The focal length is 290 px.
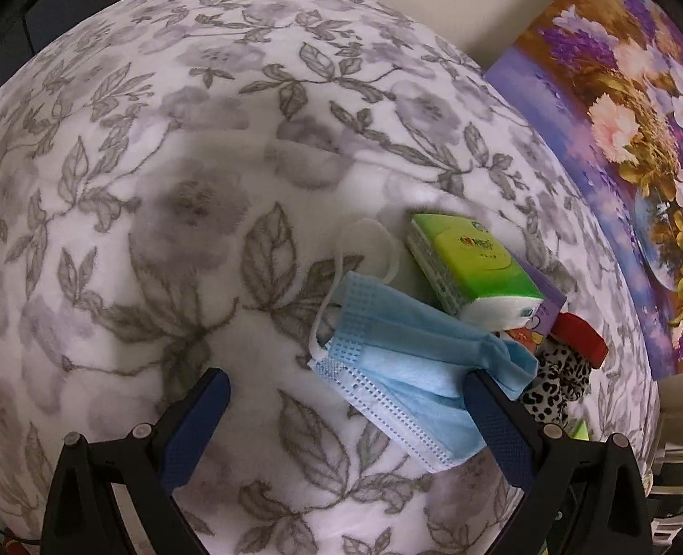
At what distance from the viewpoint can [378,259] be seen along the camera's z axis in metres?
0.141

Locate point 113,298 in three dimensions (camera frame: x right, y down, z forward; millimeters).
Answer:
(-106, 8, 100)

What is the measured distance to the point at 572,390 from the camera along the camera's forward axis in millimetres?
131

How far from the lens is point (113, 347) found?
3.75 inches

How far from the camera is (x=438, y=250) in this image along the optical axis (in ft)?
0.393

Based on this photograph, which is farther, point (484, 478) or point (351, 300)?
point (484, 478)

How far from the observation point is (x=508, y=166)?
20.2 centimetres

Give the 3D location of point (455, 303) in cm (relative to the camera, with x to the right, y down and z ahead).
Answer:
(4.5, 1.0, 10.5)

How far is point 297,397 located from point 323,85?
19.6 cm

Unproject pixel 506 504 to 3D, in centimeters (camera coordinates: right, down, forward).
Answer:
(11.6, 15.7, 12.4)

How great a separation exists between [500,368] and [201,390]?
11.3 centimetres

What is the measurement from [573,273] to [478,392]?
19.9cm

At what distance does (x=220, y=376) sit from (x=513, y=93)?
388mm

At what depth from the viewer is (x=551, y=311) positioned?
0.135 metres

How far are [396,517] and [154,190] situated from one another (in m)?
0.213

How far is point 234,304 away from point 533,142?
0.328 meters

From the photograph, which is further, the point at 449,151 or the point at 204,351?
the point at 449,151

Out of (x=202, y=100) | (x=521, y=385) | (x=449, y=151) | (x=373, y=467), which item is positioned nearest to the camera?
(x=521, y=385)

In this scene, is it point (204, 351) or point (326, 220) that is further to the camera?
point (326, 220)

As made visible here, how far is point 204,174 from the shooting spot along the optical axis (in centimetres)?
12.8

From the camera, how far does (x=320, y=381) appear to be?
0.118 metres

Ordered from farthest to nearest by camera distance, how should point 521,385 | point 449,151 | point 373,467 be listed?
point 449,151, point 373,467, point 521,385

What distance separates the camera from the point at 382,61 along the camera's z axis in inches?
7.78
